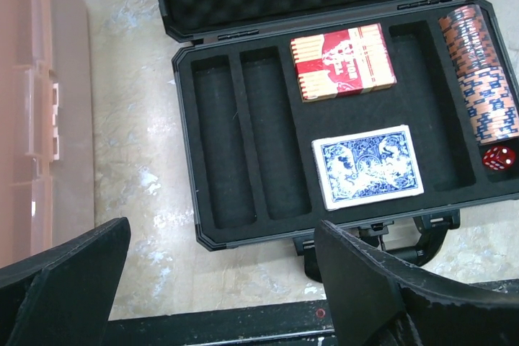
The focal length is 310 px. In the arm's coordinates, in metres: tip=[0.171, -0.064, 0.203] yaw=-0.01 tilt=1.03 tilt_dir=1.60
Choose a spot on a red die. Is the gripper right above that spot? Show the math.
Red die: at (499, 158)
Going straight down, the gripper lands at: (237, 230)
Offset right in the image ≈ 0.251 m
Offset up in the image ≈ 0.070 m
Image right, in the arm's axes = (cos(yaw), sin(yaw)) = (cos(-0.01), sin(-0.01)) = (1.000, -0.010)
Image up, in the arm's axes = (-sin(yaw), cos(yaw)) = (0.010, 1.000)
Move = offset right * image right + offset up * image up = 0.251 * (1.000, -0.010) + 0.070 * (0.010, 1.000) = (0.252, 0.067) m
Target = tip + move = (0.171, -0.064) + (0.252, 0.067) = (0.423, 0.003) m
Distance to move = sqrt(0.252^2 + 0.067^2) = 0.261 m
Lined up (within 0.02 m)? 0.261 >= 0.02, so no
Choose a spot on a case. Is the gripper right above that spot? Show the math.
Case: at (251, 125)
Going straight down, the gripper lands at: (237, 230)
Offset right in the image ≈ 0.012 m
Offset up in the image ≈ 0.100 m
Image right, in the arm's axes = (cos(yaw), sin(yaw)) = (cos(-0.01), sin(-0.01)) = (1.000, -0.010)
Image up, in the arm's axes = (-sin(yaw), cos(yaw)) = (0.010, 1.000)
Move = offset right * image right + offset up * image up = 0.012 * (1.000, -0.010) + 0.100 * (0.010, 1.000) = (0.013, 0.100) m
Target = tip + move = (0.171, -0.064) + (0.013, 0.100) = (0.184, 0.036) m
Distance to move = sqrt(0.013^2 + 0.100^2) = 0.101 m
Lined up (within 0.02 m)? 0.101 >= 0.02, so no
